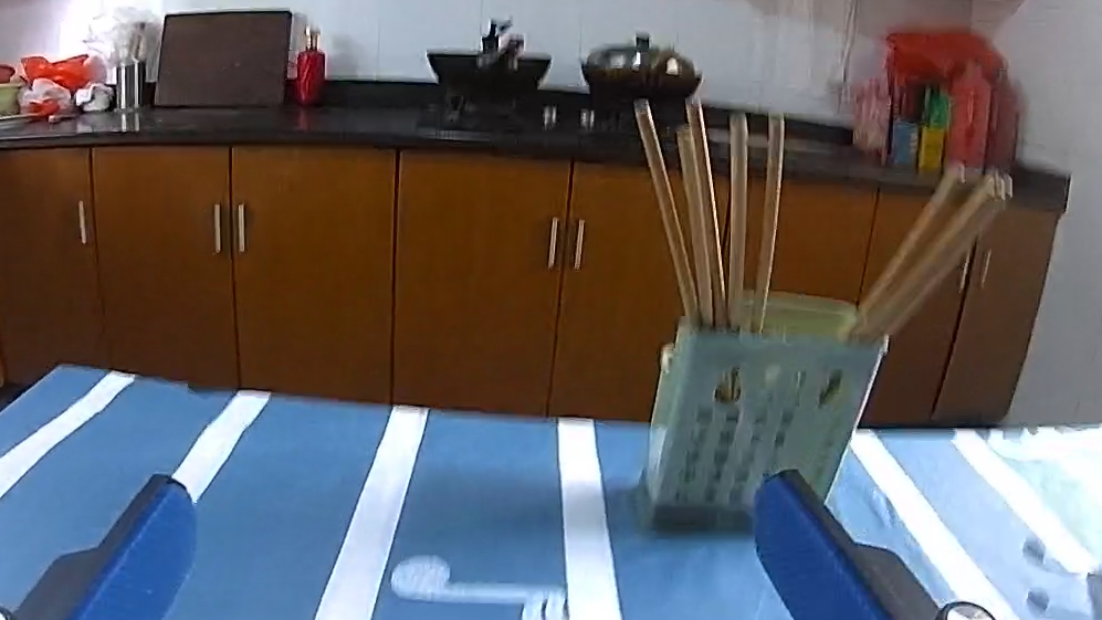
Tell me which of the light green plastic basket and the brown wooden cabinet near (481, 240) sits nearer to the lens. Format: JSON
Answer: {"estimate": "light green plastic basket"}
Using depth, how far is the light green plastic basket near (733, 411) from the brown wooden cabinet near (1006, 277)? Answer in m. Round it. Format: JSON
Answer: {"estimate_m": 1.84}
